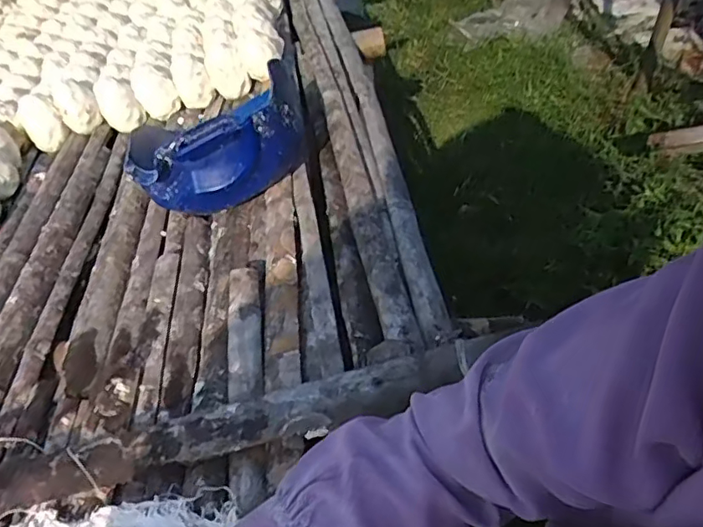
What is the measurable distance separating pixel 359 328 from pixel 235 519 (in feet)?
0.872

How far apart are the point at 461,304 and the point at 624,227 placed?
0.465m

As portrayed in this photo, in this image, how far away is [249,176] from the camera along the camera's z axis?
2.777ft

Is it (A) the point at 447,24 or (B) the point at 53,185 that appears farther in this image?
(A) the point at 447,24

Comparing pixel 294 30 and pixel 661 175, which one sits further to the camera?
pixel 661 175

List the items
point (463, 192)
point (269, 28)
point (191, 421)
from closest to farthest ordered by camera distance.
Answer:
point (191, 421), point (269, 28), point (463, 192)

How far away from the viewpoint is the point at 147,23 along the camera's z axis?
1.341 metres

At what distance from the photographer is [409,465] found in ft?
1.072

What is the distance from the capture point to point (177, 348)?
71.9 centimetres

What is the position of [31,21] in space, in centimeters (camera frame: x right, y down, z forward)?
(-82.0, -62.1, 144.2)

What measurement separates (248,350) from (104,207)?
0.496 meters

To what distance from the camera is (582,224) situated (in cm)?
146.6

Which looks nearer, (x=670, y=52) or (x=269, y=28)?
(x=269, y=28)

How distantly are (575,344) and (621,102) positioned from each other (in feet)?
5.755

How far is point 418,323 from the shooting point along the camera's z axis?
2.231 ft

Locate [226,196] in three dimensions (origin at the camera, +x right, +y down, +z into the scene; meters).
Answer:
(-0.192, -0.103, 0.862)

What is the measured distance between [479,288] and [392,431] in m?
1.232

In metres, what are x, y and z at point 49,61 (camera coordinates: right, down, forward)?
(-0.666, -0.446, 1.243)

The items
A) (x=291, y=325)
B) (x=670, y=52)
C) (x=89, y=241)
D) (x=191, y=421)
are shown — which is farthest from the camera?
(x=670, y=52)

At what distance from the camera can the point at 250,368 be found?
0.657 m

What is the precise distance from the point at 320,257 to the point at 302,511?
1.591 feet

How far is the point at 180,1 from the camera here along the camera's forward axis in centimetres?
139.9

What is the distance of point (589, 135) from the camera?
1.742 m
